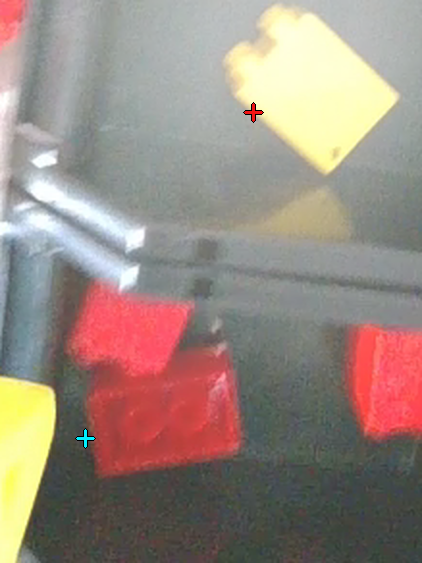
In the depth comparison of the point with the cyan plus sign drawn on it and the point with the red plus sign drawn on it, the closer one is the point with the red plus sign drawn on it.
